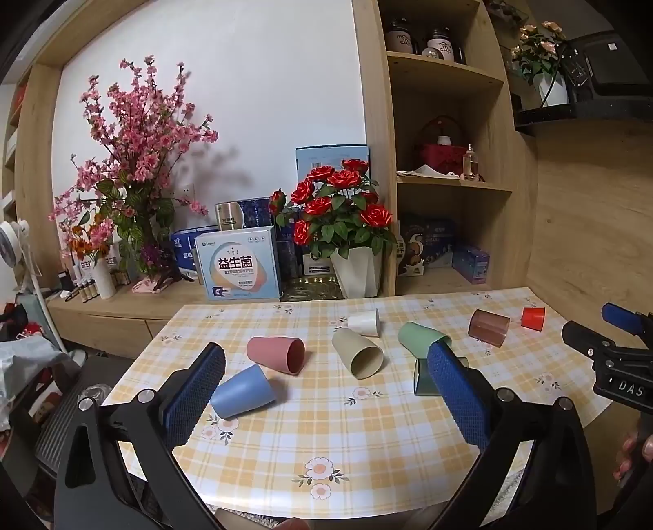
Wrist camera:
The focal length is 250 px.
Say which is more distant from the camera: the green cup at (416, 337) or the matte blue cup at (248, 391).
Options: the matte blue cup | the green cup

the green cup

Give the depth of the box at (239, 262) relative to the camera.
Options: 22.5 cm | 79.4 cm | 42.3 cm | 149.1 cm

79.4 cm

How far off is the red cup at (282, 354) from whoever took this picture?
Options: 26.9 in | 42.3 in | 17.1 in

17.1 in

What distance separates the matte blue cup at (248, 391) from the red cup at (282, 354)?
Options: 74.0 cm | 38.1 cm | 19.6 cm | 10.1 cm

10.1 cm

